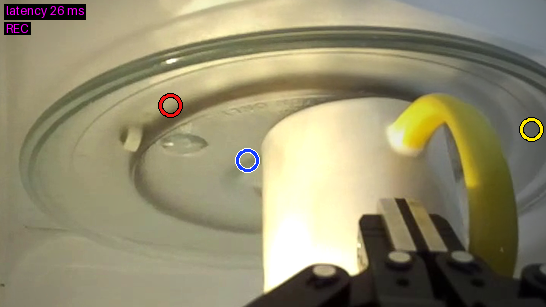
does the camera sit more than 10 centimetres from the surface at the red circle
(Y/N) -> Y
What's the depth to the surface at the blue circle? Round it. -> ~26 centimetres
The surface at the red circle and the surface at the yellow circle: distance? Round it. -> ~15 centimetres
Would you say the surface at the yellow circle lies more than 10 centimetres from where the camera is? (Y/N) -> Y
